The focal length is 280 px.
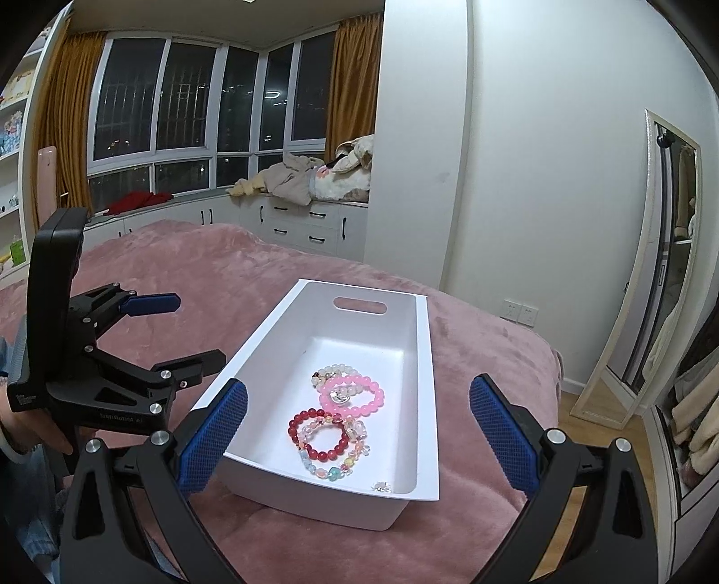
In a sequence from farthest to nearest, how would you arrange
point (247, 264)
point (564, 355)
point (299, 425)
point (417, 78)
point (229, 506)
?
point (564, 355)
point (417, 78)
point (247, 264)
point (299, 425)
point (229, 506)

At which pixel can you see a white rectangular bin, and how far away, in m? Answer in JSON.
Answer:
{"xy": [426, 361], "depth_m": 0.250}

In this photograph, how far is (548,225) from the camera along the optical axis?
2.974 feet

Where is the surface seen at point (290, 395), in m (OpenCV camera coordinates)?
(-0.086, 0.120, 0.320)

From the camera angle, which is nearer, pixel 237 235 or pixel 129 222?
pixel 237 235

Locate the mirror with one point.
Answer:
(665, 279)

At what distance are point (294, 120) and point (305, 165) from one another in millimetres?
824

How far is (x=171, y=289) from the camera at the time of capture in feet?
1.72

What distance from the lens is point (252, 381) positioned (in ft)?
0.80

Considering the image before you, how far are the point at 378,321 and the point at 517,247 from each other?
91.6 centimetres

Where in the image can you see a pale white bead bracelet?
[336, 371]

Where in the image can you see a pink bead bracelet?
(352, 395)

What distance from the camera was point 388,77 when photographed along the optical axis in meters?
0.88

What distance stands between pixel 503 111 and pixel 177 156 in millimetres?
2608

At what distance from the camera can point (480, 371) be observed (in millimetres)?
351

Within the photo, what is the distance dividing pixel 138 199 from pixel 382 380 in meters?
2.25

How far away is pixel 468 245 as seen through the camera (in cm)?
112.1

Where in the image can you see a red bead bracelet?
(320, 435)

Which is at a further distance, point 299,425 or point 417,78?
point 417,78

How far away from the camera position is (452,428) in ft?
0.88

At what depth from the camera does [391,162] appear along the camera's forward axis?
1.04 m

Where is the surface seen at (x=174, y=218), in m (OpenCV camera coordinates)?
(-1.350, -0.591, 1.626)
